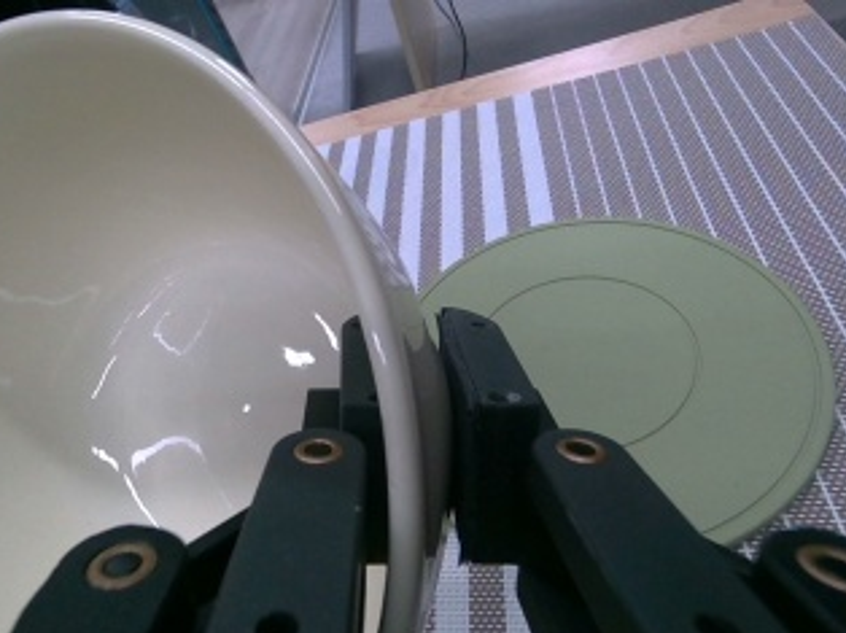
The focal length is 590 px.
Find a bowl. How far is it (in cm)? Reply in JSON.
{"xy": [98, 257], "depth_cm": 17.7}
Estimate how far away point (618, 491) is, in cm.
6.3
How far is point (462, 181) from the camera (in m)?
0.331
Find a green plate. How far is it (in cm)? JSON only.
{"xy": [669, 343], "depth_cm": 21.9}
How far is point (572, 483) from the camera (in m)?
0.065
